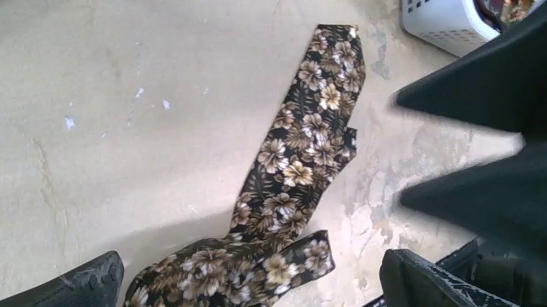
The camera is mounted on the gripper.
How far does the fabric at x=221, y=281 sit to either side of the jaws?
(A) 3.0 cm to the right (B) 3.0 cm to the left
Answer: (B)
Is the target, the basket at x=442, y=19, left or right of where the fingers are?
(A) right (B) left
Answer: (A)
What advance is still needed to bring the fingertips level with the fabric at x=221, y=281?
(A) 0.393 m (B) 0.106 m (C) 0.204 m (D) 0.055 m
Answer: (D)
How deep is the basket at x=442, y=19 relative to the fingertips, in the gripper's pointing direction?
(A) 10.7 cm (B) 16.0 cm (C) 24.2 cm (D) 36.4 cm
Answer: (D)
